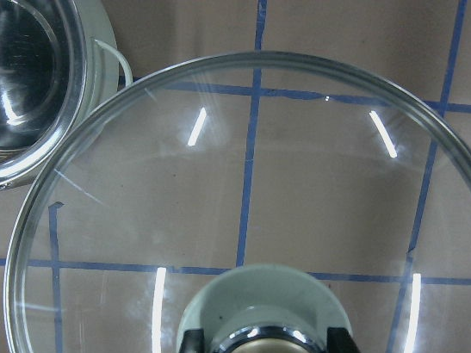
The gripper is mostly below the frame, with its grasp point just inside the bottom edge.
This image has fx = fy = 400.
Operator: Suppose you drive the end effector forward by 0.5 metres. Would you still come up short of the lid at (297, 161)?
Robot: No.
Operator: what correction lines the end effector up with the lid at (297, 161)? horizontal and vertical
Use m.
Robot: Translate 0.07 metres right and 0.08 metres up.
